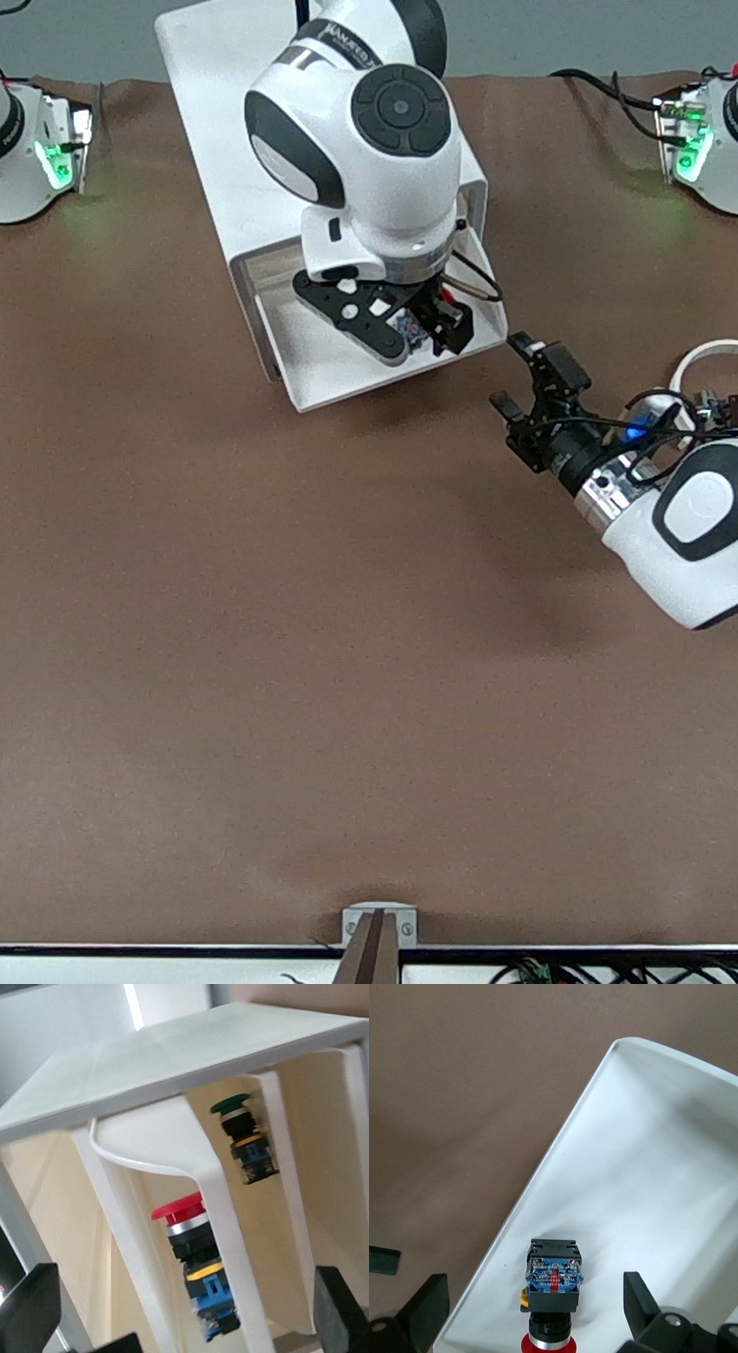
If the gripper were to line up with the green-capped button seen at 246,1140, would it shift left or right?
right

I need the approach-axis distance from the fingertips to the green-capped button seen at 246,1140. I need it in centimeters. Number only.
21.4

